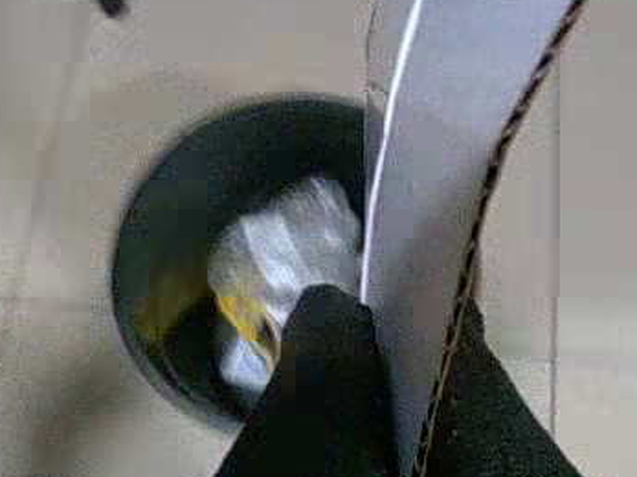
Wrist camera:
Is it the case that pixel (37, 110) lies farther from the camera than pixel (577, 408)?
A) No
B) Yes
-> B
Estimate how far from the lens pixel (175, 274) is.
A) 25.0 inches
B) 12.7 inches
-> A
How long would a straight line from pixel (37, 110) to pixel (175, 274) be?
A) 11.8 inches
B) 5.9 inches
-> A
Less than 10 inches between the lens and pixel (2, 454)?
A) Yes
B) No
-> B
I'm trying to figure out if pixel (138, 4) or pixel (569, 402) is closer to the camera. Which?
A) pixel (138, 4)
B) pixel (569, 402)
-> B
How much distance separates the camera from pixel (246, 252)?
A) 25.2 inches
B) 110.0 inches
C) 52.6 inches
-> A
